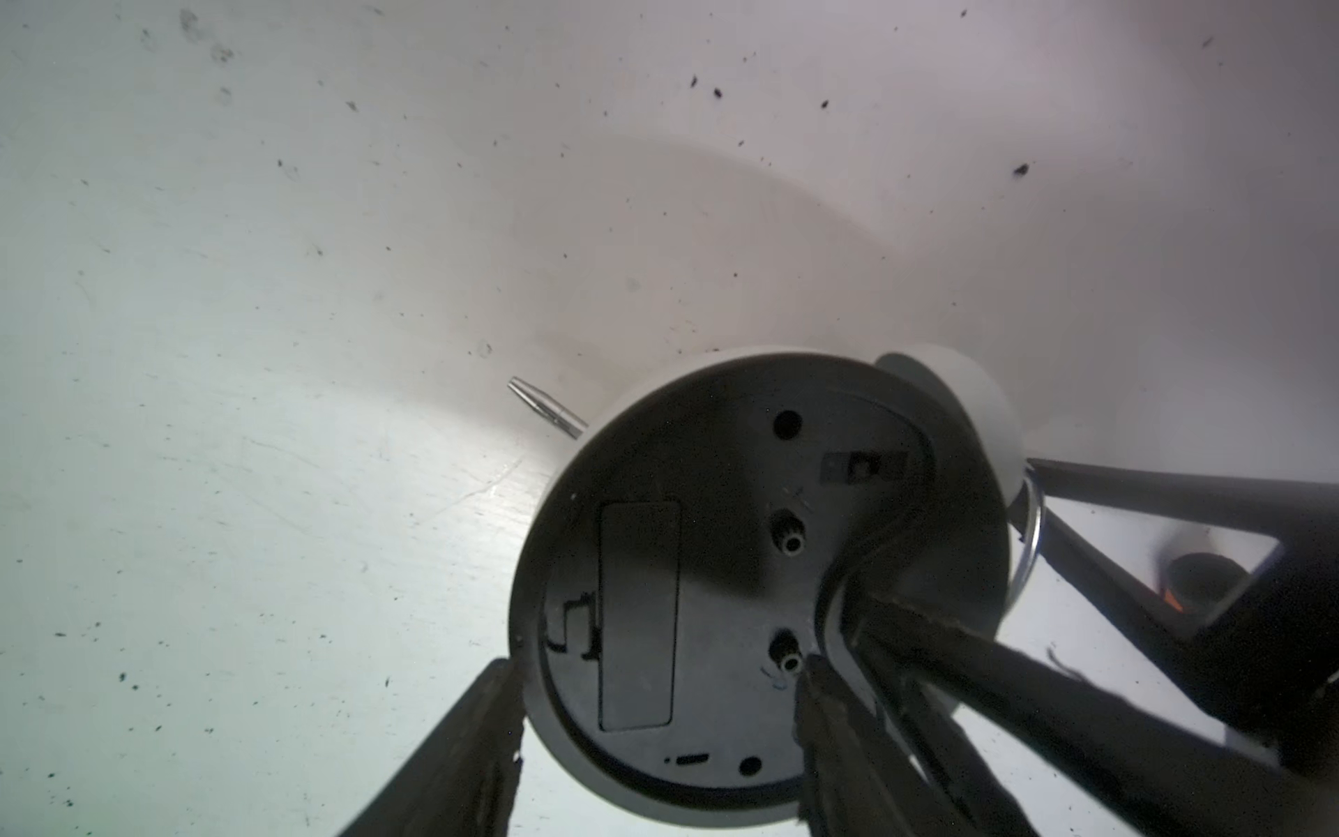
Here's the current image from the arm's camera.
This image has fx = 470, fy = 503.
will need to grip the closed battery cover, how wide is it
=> I'd put it at 0.7 inches.
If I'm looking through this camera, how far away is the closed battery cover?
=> Estimated at 4.0 inches.
